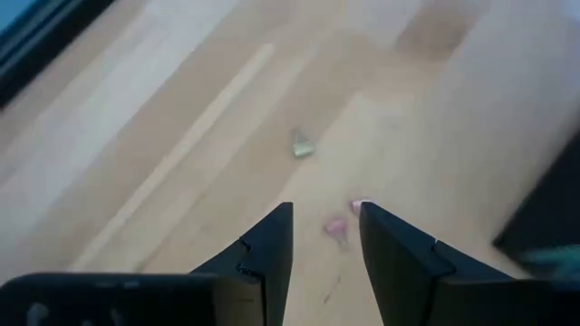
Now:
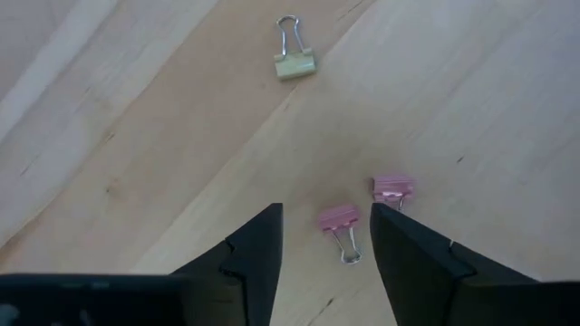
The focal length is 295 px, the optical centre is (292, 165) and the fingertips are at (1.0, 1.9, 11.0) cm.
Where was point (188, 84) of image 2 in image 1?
[248, 163]
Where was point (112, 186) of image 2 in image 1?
[203, 225]
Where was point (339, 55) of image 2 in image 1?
[324, 142]
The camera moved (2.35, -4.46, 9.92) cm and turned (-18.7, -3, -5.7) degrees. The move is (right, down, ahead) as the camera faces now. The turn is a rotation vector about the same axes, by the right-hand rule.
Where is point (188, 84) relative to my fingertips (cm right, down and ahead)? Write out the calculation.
Match in image 1: (248, 163)
Lens distortion: small
Corrected for the turn = (248, 163) rotated by (18.7, 3, 5.7) degrees = (267, 59)
Parallax in x = 267 − 188 = 79 px
Pixels from centre = 267 − 292 = -25 px
Depth = (focal length × move right − pixels from centre × move ahead) ÷ parallax = (295 × 2.35 − (-25) × 9.92) ÷ 79 = (693.25 − (-248)) ÷ 79 = 941.25 ÷ 79 = 11.9 cm
Right of the camera = (x − centre x) × depth ÷ focal length = (188 − 292) × 11.9 ÷ 295 = -4.2 cm
Down from the camera = (y − centre y) × depth ÷ focal length = (84 − 165) × 11.9 ÷ 295 = -3.3 cm
From the fingertips = (right, down, depth) − fingertips = (-4.2, -3.3, 11.9) − (1.0, 1.9, 11.0) = (-5.2, -5.2, 0.9) cm
Would the fingertips close on that exact spot? no
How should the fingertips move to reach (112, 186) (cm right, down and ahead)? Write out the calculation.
Match in image 1: (203, 225)
Lens distortion: small
Corrected for the turn = (203, 225) rotated by (18.7, 3, 5.7) degrees = (220, 119)
Parallax in x = 220 − 112 = 108 px
Pixels from centre = 220 − 292 = -72 px
Depth = (focal length × move right − pixels from centre × move ahead) ÷ parallax = (295 × 2.35 − (-72) × 9.92) ÷ 108 = (693.25 − (-714.24)) ÷ 108 = 1407.49 ÷ 108 = 13.0 cm
Right of the camera = (x − centre x) × depth ÷ focal length = (112 − 292) × 13.0 ÷ 295 = -7.9 cm
Down from the camera = (y − centre y) × depth ÷ focal length = (186 − 165) × 13.0 ÷ 295 = 0.9 cm
From the fingertips = (right, down, depth) − fingertips = (-7.9, 0.9, 13.0) − (1.0, 1.9, 11.0) = (-8.9, -1.0, 2.0) cm
Would the fingertips close on that exact spot? no
